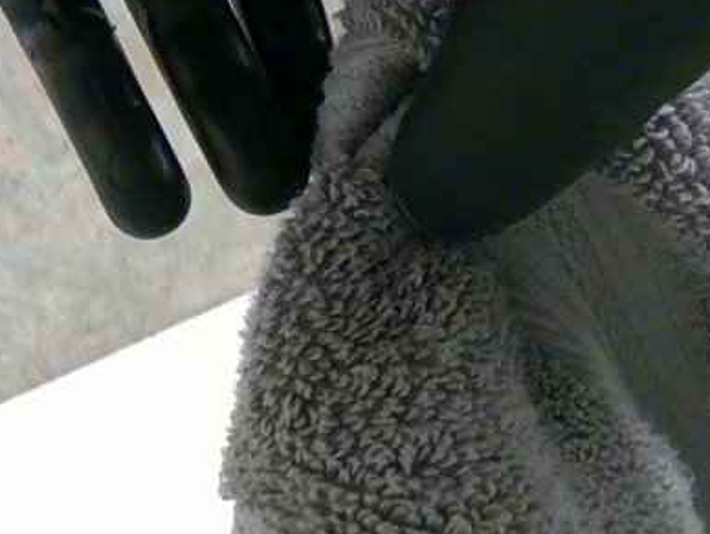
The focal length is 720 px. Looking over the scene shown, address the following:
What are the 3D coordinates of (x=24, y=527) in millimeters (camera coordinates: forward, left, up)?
(456, 205, -161)

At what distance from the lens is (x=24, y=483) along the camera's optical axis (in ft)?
1.637

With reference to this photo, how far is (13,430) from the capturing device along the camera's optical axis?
0.571 m

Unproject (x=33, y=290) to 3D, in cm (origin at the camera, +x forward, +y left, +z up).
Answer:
(61.0, 27.1, -2.0)

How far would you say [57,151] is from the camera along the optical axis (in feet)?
1.930

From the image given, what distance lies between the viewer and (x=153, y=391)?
566 mm

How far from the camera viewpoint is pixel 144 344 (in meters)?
0.639

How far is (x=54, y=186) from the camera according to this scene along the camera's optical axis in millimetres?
595

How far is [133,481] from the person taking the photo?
0.474 metres

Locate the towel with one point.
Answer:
(538,415)

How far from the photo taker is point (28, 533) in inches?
17.72
